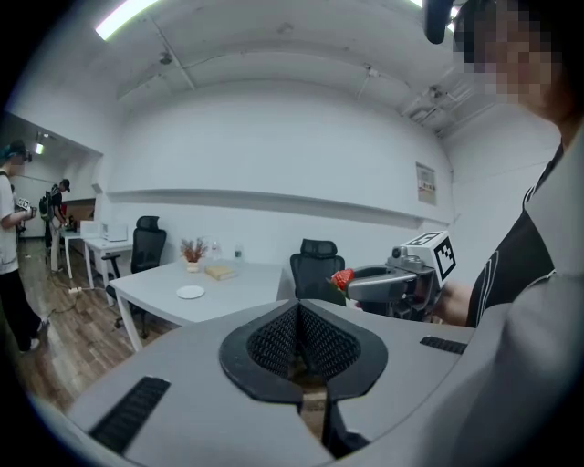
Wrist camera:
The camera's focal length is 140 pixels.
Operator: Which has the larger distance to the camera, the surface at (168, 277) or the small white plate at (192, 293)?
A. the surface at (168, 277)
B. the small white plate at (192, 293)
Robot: A
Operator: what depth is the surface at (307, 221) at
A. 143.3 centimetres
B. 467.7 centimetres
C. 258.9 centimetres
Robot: A
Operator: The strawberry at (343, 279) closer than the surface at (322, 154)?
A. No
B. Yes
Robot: B
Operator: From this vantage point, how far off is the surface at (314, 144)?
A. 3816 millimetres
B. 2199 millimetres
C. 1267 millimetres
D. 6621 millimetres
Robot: C
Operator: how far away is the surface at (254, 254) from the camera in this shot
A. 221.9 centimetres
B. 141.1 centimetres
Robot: B
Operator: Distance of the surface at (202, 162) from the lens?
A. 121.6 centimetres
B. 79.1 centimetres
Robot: A
